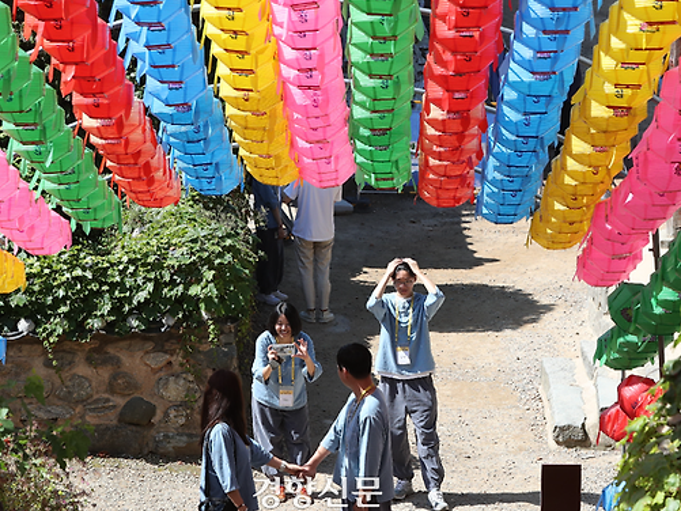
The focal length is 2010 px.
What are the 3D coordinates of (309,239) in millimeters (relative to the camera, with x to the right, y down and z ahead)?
(-279, -140, 17967)

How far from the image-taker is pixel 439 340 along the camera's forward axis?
59.2 feet

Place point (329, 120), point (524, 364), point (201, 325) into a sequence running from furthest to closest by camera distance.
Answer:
point (524, 364)
point (201, 325)
point (329, 120)

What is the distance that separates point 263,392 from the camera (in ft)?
40.9

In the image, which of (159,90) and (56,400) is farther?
(56,400)

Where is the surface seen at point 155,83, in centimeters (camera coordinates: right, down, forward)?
(-81, -75, 876)

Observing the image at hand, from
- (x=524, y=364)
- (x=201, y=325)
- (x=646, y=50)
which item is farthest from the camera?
(x=524, y=364)

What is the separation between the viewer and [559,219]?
1015cm

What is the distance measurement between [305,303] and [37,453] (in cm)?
959

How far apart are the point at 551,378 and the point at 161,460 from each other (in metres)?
3.32

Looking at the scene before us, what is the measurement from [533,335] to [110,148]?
9342 mm

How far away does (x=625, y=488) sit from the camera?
220 inches

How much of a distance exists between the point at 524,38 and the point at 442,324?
1068 cm

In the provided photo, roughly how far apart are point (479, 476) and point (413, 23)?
5944 millimetres

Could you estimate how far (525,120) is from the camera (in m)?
9.08

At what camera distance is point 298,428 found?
12601mm

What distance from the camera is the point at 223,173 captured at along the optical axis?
35.3 ft

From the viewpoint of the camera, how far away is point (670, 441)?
533 centimetres

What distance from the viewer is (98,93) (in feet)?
27.7

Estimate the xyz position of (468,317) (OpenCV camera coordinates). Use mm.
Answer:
(1213, 587, 19109)

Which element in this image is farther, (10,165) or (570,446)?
(570,446)

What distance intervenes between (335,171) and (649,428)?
463 centimetres

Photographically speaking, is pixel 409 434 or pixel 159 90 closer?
pixel 159 90
